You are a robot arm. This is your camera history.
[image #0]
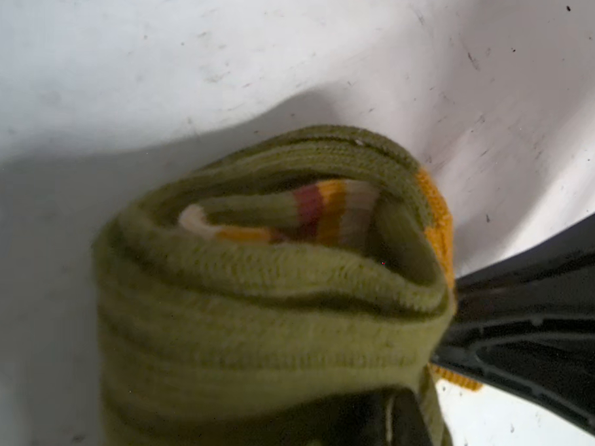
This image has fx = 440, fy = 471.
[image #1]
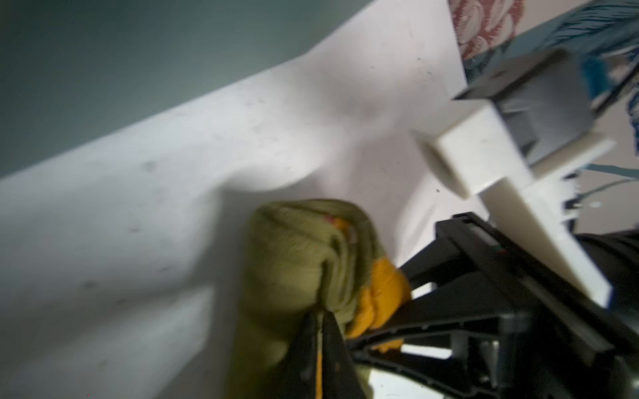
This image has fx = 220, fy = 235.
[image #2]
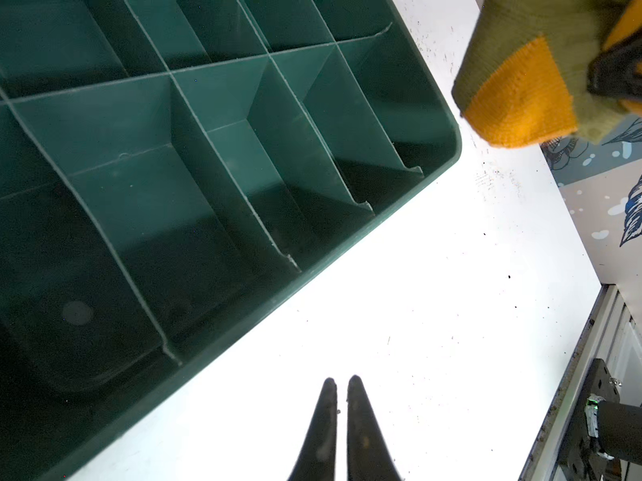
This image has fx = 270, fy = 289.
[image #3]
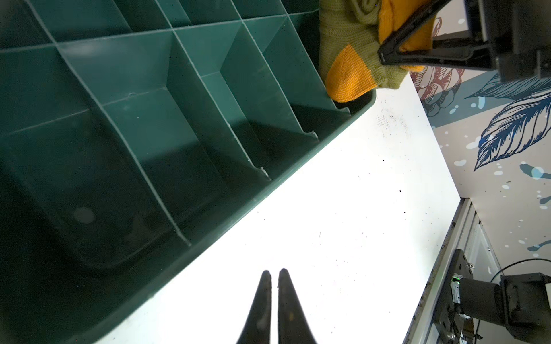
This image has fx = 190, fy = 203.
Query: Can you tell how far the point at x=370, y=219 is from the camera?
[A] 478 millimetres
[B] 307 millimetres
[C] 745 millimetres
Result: [B]
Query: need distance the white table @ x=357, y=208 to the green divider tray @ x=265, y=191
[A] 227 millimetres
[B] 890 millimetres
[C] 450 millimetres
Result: [A]
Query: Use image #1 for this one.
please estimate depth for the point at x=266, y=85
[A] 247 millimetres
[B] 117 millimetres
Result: [B]
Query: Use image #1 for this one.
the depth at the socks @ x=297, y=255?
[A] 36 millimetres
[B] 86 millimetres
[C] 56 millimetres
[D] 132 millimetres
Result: [B]
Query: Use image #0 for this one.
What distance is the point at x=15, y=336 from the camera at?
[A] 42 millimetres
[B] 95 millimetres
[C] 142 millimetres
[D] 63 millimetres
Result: [B]
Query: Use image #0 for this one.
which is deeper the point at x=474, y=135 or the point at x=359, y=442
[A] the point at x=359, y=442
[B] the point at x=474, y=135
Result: [B]
